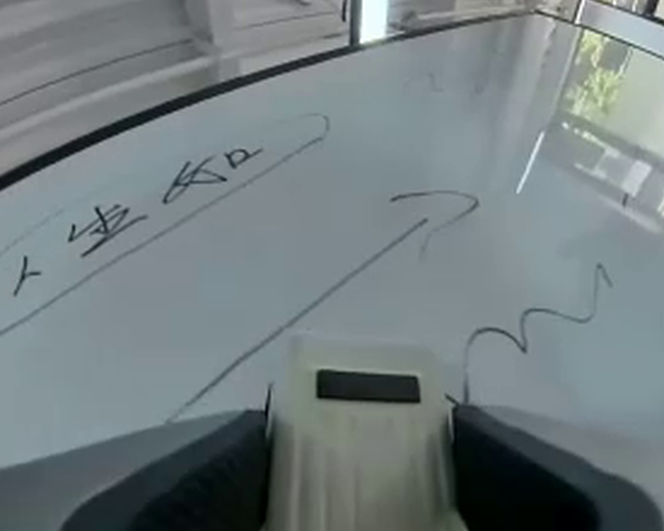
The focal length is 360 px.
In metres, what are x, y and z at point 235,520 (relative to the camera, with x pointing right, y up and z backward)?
(-0.023, -0.060, -0.077)

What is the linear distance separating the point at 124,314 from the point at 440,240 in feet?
0.54

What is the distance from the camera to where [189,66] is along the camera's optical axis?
113.2 centimetres

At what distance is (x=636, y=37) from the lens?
3.26m

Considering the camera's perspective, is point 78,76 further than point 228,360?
Yes

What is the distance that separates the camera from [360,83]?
1.079 feet

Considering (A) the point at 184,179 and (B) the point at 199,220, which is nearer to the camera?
(B) the point at 199,220

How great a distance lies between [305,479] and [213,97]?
1.055 feet

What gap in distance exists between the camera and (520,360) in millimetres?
145

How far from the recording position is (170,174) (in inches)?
9.10

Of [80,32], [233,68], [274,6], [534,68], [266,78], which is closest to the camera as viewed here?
[266,78]

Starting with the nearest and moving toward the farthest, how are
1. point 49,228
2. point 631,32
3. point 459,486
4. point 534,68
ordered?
point 459,486
point 49,228
point 534,68
point 631,32

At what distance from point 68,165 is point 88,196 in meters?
0.06

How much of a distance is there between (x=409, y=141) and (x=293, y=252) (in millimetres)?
136

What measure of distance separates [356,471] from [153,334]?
11.0cm

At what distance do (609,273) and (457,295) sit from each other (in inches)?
3.78

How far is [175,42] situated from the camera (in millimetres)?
1225

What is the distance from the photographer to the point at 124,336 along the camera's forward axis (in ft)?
0.50

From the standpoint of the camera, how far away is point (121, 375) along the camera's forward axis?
0.464 ft

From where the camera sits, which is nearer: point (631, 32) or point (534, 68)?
point (534, 68)

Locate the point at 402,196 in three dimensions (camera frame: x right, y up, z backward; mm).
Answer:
(42, 42, -215)

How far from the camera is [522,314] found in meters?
0.16

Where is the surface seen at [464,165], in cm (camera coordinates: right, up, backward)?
(9.4, 7.0, -23.9)
